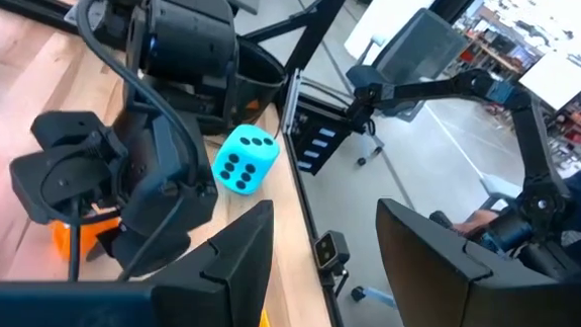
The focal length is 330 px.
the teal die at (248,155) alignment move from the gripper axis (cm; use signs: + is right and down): -8.7, 11.1
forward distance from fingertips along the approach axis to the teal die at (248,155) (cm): 36.0
